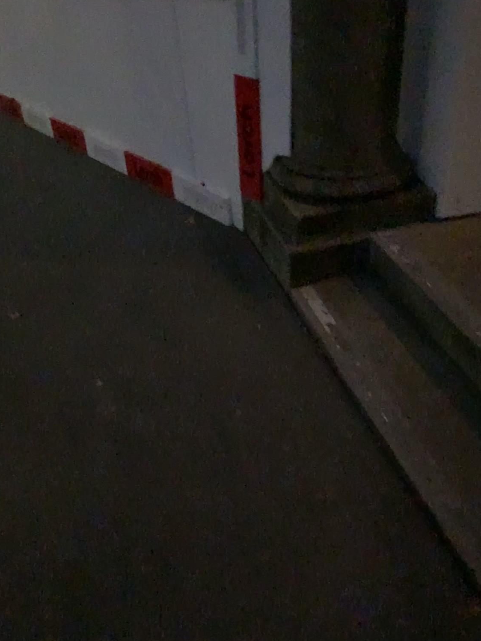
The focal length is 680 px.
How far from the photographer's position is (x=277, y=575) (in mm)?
1607

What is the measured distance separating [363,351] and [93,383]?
0.92m

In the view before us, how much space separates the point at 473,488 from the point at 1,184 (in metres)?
3.32

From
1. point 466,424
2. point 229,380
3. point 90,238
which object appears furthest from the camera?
point 90,238

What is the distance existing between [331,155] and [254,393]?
975 millimetres

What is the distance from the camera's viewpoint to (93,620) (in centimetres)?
154

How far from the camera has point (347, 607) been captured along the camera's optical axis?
1.52 metres

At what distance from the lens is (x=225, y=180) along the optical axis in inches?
125

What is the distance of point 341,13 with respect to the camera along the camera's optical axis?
7.61 ft

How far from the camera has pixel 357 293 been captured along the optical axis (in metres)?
2.57

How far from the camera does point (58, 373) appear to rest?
7.81 feet

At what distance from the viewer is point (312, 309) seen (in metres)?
2.51

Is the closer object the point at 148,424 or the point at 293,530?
the point at 293,530

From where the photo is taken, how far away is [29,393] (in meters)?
2.30

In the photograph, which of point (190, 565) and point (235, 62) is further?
point (235, 62)

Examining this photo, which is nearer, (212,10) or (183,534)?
(183,534)

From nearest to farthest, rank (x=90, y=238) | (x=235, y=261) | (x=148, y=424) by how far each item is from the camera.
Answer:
(x=148, y=424) → (x=235, y=261) → (x=90, y=238)

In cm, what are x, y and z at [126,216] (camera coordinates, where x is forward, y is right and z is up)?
(350, -58, 53)

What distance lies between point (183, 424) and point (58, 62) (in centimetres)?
303

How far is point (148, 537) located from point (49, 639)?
34 cm

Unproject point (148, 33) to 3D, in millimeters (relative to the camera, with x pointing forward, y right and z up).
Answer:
(3258, -432, 1354)

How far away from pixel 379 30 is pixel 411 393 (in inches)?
48.7

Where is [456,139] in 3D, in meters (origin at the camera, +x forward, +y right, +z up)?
(2.48, 0.78, 0.66)
